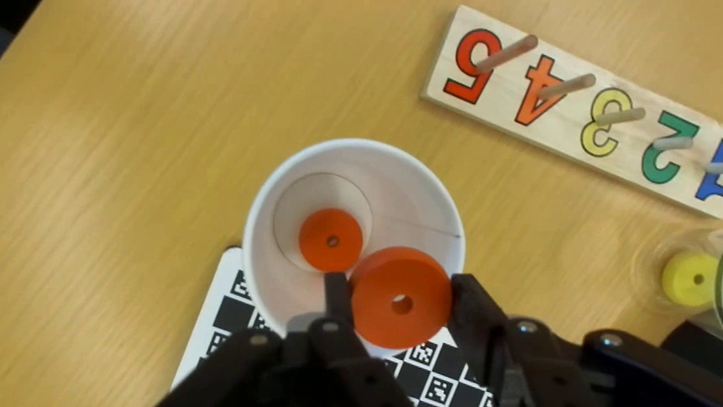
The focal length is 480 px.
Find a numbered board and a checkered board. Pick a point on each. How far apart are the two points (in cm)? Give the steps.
Numbered board: pixel (493, 96), depth: about 28.2 cm
Checkered board: pixel (429, 369), depth: about 30.6 cm
Difference in the image plane: about 17.0 cm
Depth difference = 30.6 - 28.2 = 2.4 cm
Straight-line distance = sqrt(difference in the image plane^2 + depth difference^2) = sqrt(17.0^2 + 2.4^2) = 17.2 cm
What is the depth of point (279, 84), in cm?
28.0
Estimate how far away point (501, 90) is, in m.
0.282
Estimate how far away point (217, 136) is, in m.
0.281
